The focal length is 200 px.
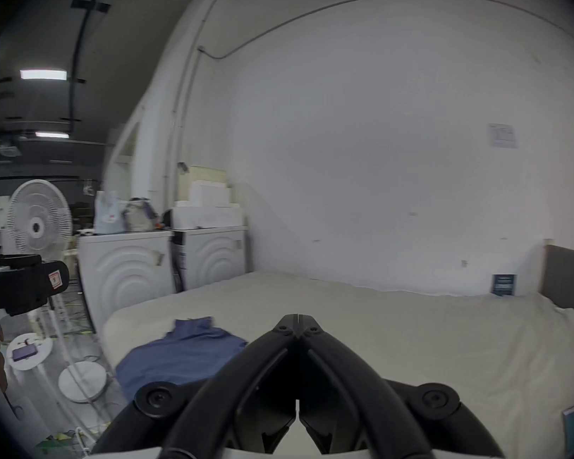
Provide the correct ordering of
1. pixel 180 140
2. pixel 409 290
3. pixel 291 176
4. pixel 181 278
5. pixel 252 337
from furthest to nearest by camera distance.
pixel 180 140
pixel 291 176
pixel 181 278
pixel 409 290
pixel 252 337

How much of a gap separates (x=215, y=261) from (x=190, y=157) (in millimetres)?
1397

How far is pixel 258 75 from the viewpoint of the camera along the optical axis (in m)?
1.719

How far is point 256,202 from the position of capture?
68.43 inches

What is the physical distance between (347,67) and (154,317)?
201.2 centimetres

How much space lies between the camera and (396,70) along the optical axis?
0.977m

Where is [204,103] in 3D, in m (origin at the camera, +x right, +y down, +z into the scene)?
(-1.083, -1.614, 2.121)

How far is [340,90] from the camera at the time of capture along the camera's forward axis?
1.248 meters

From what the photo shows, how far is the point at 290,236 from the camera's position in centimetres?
154.4

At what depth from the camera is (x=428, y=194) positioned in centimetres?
97.1

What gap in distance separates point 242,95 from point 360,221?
5.991ft

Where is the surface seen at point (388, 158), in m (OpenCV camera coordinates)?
(0.631, -0.452, 1.104)

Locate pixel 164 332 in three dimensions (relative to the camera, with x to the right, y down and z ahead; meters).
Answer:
(-0.466, 0.384, 0.603)

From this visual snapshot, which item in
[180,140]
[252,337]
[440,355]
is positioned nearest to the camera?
[440,355]

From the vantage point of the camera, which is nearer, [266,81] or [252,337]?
[252,337]

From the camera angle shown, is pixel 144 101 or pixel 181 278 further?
pixel 144 101

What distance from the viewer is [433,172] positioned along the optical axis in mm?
945

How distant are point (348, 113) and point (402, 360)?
1.460 metres

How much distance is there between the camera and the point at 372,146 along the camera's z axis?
1154 millimetres

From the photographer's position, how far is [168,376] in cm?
39.1

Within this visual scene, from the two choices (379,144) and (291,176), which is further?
(291,176)

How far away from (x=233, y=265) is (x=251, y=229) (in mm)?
385

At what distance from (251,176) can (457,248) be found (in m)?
1.684
